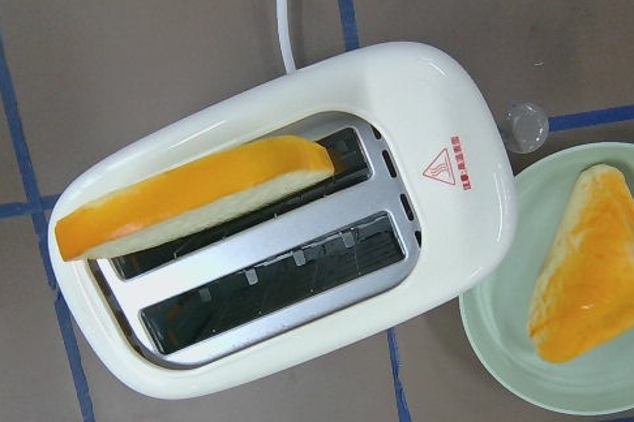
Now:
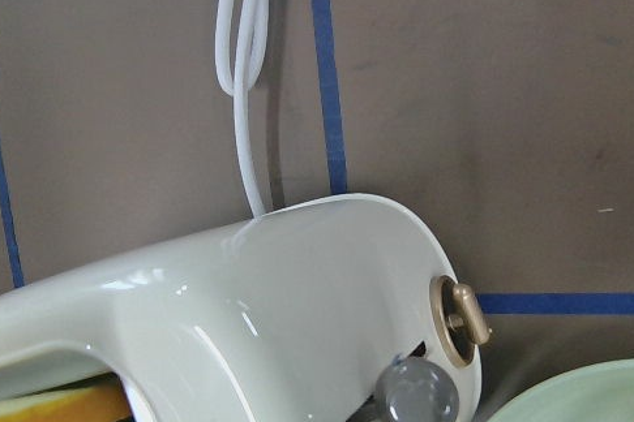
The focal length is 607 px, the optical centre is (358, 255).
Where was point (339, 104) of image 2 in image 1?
[352, 0]
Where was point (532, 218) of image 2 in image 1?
[494, 73]
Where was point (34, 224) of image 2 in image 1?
[48, 124]
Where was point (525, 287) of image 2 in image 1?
hidden
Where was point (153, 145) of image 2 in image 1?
[183, 40]
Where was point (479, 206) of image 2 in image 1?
hidden
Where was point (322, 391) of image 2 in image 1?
[488, 116]
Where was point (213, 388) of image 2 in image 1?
[436, 115]
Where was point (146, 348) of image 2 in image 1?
[389, 97]
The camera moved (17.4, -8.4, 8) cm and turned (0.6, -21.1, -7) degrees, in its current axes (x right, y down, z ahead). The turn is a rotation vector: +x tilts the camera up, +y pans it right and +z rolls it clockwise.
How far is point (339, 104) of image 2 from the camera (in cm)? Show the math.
Same point in image 1: (352, 0)
Lens distortion: small
Corrected for the turn = (352, 0) rotated by (-0.6, 21.1, 7) degrees = (619, 4)
Disparity in x = 619 - 339 = 280 px
Pixels from centre = 619 - 358 = 261 px
Depth = (focal length * move right - pixels from centre * move ahead) / disparity = (607 * 17.4 - 261 * 8) / 280 = (10561.8 - 2088) / 280 = 8473.8 / 280 = 30.3 cm
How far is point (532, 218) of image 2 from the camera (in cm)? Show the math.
Same point in image 1: (494, 73)
Lens distortion: small
Corrected for the turn = (494, 73) rotated by (-0.6, 21.1, 7) degrees = (789, 84)
Disparity in x = 789 - 532 = 257 px
Pixels from centre = 789 - 358 = 431 px
Depth = (focal length * move right - pixels from centre * move ahead) / disparity = (607 * 17.4 - 431 * 8) / 257 = (10561.8 - 3448) / 257 = 7113.8 / 257 = 27.7 cm
